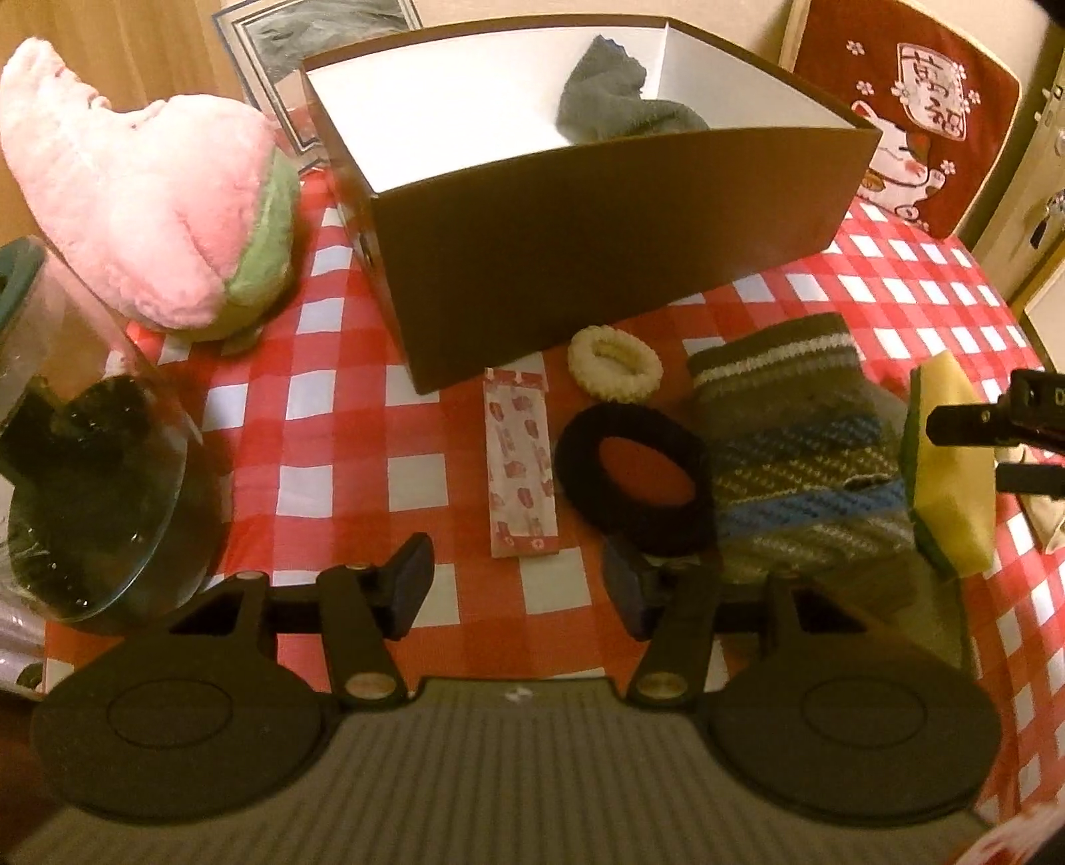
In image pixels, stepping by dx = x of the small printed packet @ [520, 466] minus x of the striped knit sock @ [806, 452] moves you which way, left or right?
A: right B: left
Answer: B
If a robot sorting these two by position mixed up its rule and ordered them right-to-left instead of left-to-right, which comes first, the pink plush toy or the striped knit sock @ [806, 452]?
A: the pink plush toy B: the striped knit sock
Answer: B
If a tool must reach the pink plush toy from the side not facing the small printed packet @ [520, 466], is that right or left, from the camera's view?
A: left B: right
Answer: A
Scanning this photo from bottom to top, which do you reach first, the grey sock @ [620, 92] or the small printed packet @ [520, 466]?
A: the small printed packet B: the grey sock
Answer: A
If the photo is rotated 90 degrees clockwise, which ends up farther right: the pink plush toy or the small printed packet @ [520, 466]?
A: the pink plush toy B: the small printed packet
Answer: A
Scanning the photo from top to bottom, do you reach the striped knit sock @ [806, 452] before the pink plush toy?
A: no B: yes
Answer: A
